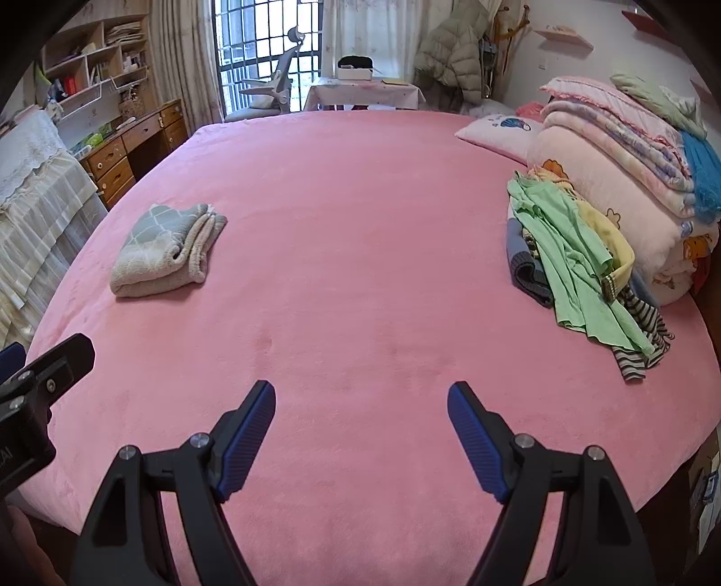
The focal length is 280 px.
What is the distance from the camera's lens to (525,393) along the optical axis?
0.346 meters

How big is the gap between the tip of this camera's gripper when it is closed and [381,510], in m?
0.228

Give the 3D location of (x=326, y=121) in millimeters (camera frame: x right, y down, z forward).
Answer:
(-150, -825, 993)

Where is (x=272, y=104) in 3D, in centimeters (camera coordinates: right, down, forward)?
(-61.6, -143.3, 145.5)

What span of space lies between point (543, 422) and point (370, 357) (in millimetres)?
279

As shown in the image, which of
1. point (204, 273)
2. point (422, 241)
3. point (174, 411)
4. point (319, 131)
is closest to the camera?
point (174, 411)

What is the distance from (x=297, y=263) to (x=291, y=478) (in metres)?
0.348

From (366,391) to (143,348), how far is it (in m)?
0.358

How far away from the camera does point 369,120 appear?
1.014 m

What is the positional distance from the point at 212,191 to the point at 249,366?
543 mm

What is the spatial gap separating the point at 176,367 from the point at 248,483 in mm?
195

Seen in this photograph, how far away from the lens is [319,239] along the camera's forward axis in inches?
20.42

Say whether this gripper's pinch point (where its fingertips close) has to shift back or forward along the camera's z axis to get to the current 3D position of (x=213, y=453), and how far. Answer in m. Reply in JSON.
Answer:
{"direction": "back", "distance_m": 0.058}

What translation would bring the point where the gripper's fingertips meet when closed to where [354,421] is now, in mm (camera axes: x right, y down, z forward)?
(-10, 98, 189)

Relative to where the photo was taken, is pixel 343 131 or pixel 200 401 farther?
pixel 343 131

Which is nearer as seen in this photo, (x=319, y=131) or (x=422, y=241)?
(x=422, y=241)

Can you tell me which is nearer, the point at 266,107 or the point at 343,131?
the point at 343,131

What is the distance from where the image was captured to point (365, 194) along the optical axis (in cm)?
62.6

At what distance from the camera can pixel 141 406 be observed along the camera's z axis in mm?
285

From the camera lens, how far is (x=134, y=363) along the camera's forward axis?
0.322 meters

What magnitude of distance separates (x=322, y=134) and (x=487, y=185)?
0.628 meters

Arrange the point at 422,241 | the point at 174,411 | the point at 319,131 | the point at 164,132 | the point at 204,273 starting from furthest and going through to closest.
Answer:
1. the point at 164,132
2. the point at 319,131
3. the point at 422,241
4. the point at 204,273
5. the point at 174,411

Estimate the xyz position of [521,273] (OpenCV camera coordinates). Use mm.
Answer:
(313, -73, 474)

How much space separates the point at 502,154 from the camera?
2.792ft

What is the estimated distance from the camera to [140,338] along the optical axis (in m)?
0.349

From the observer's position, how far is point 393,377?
35.7cm

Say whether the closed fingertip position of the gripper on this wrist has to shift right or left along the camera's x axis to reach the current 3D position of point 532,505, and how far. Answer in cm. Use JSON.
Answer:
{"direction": "right", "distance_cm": 4.5}
